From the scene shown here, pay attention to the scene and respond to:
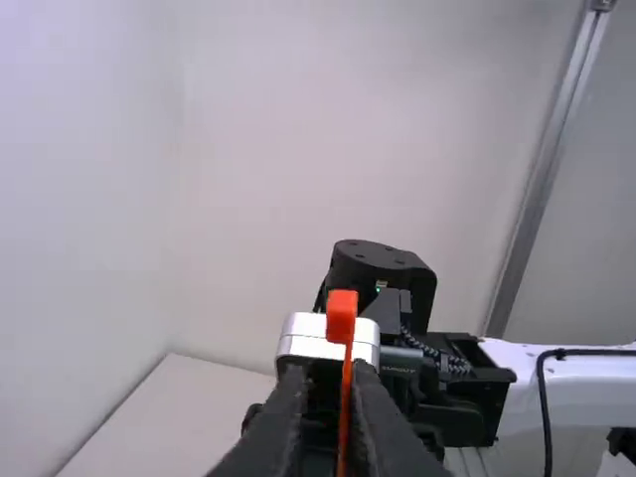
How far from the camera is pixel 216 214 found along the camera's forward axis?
0.923 meters

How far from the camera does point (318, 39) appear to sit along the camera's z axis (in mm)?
795

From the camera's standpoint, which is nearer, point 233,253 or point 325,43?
point 325,43

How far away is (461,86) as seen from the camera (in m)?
0.785

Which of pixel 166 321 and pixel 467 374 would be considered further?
pixel 166 321

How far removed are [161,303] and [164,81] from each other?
519 millimetres

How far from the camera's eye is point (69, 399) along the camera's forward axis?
0.676 metres

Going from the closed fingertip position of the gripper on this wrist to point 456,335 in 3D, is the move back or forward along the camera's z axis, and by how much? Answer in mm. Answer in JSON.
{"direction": "forward", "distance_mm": 232}

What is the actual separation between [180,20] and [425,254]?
0.739m

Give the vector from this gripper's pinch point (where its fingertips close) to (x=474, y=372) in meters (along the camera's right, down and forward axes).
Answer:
(0.105, 0.058, 0.180)

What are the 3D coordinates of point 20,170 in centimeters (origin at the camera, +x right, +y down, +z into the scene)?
(-40.3, -9.4, 50.5)

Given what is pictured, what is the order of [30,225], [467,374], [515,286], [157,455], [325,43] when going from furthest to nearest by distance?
[515,286]
[325,43]
[157,455]
[30,225]
[467,374]

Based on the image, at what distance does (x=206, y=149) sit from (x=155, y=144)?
0.113 metres

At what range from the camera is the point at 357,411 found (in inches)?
2.83

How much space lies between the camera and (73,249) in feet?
2.053

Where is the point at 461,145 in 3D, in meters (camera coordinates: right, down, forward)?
(0.284, -0.204, 0.815)

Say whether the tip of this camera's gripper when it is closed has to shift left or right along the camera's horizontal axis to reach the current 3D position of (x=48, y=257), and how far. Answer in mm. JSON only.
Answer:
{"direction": "left", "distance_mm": 418}

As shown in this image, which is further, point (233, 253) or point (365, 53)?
point (233, 253)

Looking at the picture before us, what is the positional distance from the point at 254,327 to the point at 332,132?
1.698ft

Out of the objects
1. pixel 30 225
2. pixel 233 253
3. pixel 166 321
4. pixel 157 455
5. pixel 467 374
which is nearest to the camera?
pixel 467 374

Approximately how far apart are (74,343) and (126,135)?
0.381 meters

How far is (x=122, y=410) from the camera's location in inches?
32.09

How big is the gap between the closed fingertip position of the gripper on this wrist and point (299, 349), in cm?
6.0

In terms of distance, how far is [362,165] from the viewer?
852 millimetres

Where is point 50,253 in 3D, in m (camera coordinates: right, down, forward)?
(-0.417, 0.018, 0.579)

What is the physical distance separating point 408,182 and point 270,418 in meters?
0.822

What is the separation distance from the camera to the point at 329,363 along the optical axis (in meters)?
0.152
